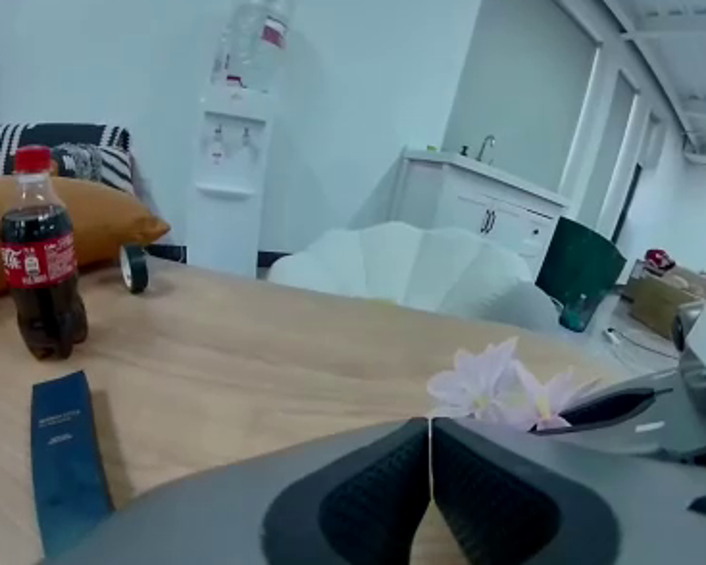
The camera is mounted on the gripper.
the point at (356,147) range from camera (m) ... 1.49
the point at (606,250) → the point at (356,147) length (m) ... 1.76
camera range to the point at (681,181) (m) ... 2.42
camera-to-point at (429,268) distance (m) ... 1.04
the point at (606,250) farther than the point at (208,246) by (m) ... 0.28
nearer the camera, the point at (447,550) or the point at (181,245) ... point at (447,550)
